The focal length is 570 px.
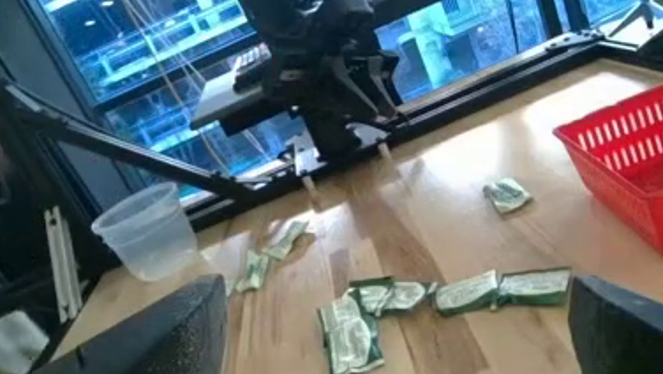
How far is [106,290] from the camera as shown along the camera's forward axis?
0.712 meters

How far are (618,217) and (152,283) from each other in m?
0.504

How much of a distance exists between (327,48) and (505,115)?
0.777 ft

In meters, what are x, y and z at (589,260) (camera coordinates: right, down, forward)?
(0.176, 0.050, 0.381)

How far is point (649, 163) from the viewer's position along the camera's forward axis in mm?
449

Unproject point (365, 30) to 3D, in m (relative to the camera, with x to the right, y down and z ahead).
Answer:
(0.038, -0.171, 0.632)

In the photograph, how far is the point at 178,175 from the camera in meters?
0.752

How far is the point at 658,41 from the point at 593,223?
346 mm

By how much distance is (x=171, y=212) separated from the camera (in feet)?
2.171

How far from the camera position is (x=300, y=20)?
2.038 ft

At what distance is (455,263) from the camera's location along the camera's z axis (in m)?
0.445

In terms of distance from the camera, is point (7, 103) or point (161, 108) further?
point (161, 108)

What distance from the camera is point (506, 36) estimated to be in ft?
8.383

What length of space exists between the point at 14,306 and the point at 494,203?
0.573 m

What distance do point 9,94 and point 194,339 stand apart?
713 mm

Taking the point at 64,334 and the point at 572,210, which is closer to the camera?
the point at 572,210

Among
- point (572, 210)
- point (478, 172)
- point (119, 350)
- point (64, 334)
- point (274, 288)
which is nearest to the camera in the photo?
point (119, 350)

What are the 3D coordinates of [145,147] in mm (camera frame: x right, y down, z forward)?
(-238, -51, 744)

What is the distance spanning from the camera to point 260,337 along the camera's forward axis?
46.6 centimetres

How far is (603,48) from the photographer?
2.409ft

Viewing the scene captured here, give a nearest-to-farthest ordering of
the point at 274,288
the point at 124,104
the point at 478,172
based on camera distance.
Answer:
the point at 274,288 < the point at 478,172 < the point at 124,104

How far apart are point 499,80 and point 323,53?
295mm

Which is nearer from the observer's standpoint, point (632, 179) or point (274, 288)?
point (632, 179)
